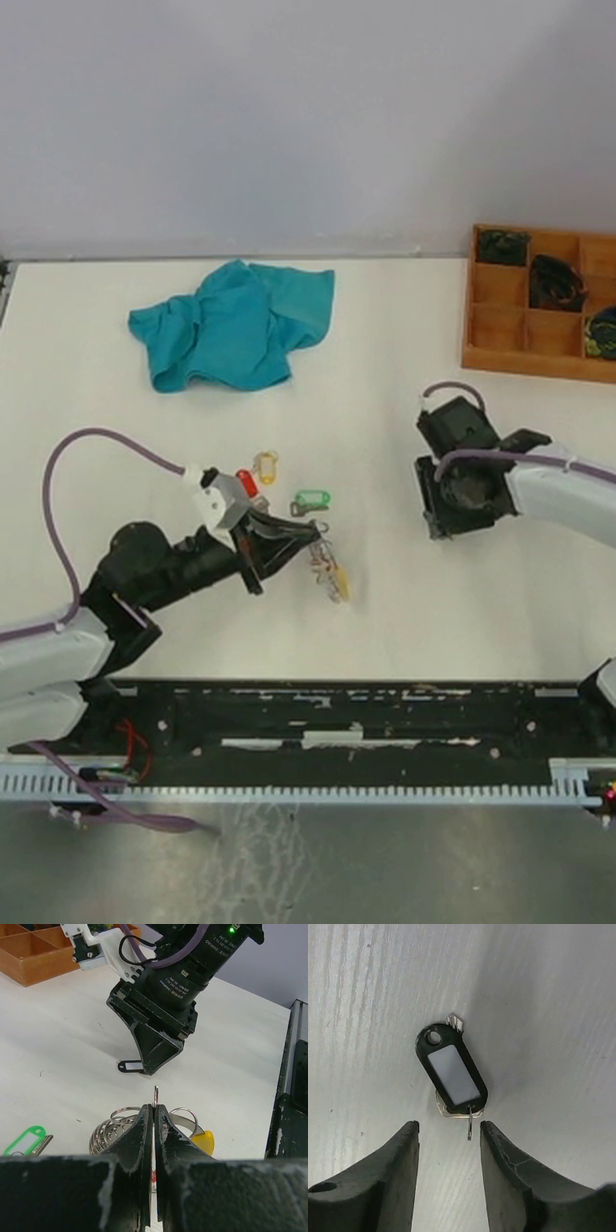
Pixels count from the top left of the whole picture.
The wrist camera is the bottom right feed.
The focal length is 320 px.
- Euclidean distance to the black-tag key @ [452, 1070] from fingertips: 1.1 in.
